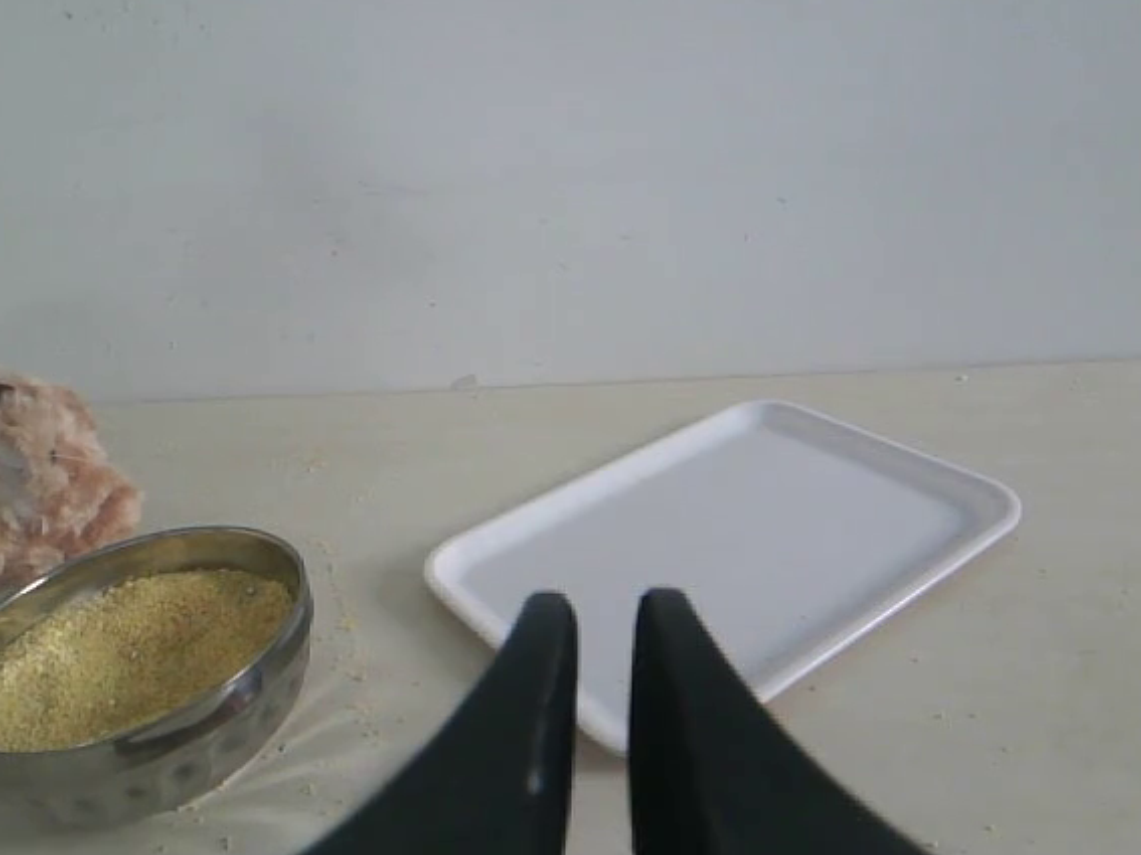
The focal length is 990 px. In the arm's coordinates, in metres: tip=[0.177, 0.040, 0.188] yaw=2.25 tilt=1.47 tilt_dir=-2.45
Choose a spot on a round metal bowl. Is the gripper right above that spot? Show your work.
Round metal bowl: at (129, 775)
Spot straight below the gripper: below the image
Offset right in the image: about -0.185 m
Offset up in the image: about 0.159 m
Image right, in the arm's axes = (cos(yaw), sin(yaw)) = (cos(2.25), sin(2.25)) = (-0.628, 0.778)
Image up, in the arm's axes = (-sin(yaw), cos(yaw)) = (-0.778, -0.628)
Move = offset right * image right + offset up * image up = -0.185 * (-0.628, 0.778) + 0.159 * (-0.778, -0.628) = (-0.008, -0.244) m
Goal = tip + move = (0.177, 0.040) + (-0.008, -0.244) = (0.169, -0.204) m
Length of the move = sqrt((-0.008)^2 + (-0.244)^2) = 0.244 m
Lined up (within 0.02 m)? 0.244 >= 0.02, so no
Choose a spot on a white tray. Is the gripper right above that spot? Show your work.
White tray: at (797, 524)
Spot straight below the gripper: below the image
Offset right in the image: about 0.074 m
Offset up in the image: about 0.342 m
Image right, in the arm's axes = (cos(yaw), sin(yaw)) = (cos(2.25), sin(2.25)) = (-0.628, 0.778)
Image up, in the arm's axes = (-sin(yaw), cos(yaw)) = (-0.778, -0.628)
Move = offset right * image right + offset up * image up = 0.074 * (-0.628, 0.778) + 0.342 * (-0.778, -0.628) = (-0.313, -0.157) m
Goal = tip + move = (0.177, 0.040) + (-0.313, -0.157) = (-0.136, -0.117) m
Length of the move = sqrt((-0.313)^2 + (-0.157)^2) = 0.350 m
Lined up (within 0.02 m)? 0.350 >= 0.02, so no
